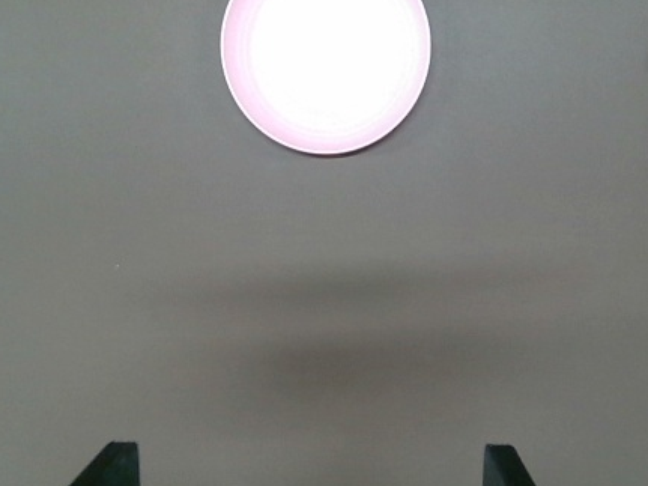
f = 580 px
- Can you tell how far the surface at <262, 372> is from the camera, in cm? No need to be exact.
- 62 centimeters.
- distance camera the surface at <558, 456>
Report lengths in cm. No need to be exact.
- 61 centimeters.
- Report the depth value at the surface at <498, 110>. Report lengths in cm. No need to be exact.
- 56 centimeters.
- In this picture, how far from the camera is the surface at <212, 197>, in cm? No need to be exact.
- 59 centimeters.
